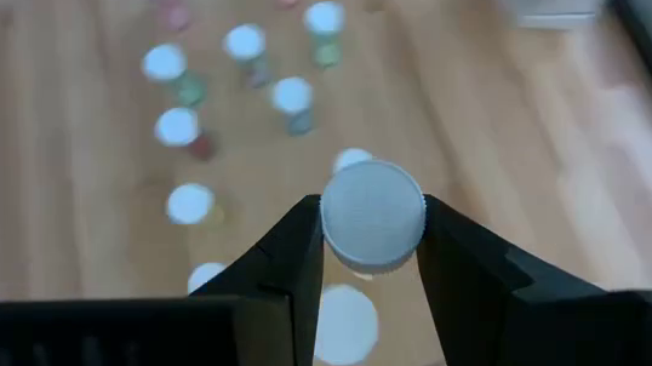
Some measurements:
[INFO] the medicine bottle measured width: 3cm
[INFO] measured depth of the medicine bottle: 10cm
